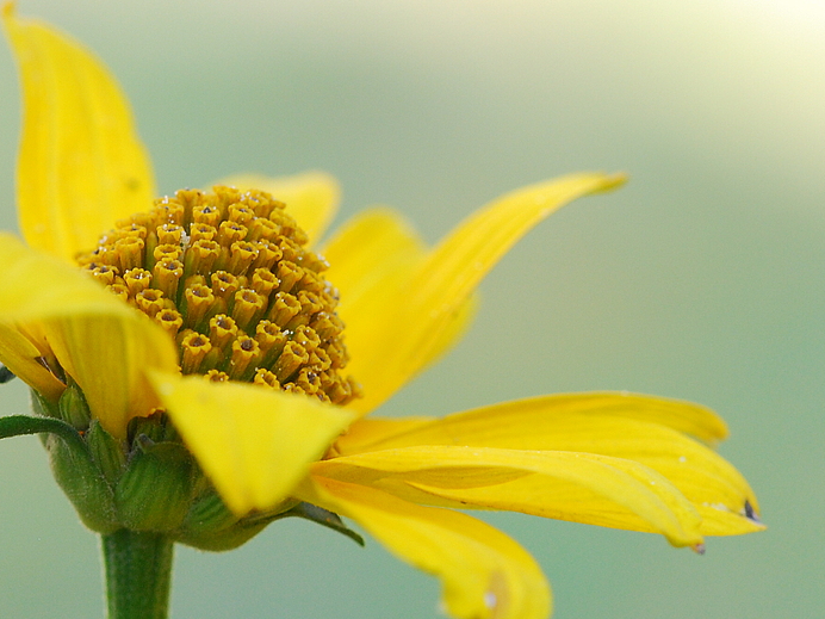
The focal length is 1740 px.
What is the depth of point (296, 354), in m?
0.10
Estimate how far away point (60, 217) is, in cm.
11.3
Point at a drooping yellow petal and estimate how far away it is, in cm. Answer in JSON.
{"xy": [527, 486], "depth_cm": 9.2}
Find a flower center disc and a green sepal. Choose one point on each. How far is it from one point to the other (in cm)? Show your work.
Flower center disc: at (230, 289), depth ≈ 9.8 cm
Green sepal: at (24, 427), depth ≈ 8.7 cm
Offset in the image plane ≈ 1.2 cm
Depth offset = 9.8 − 8.7 = 1.1 cm
Total distance = √(offset in the image plane² + depth offset²) = √(1.2² + 1.1²) = 1.6 cm
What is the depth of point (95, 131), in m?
0.12
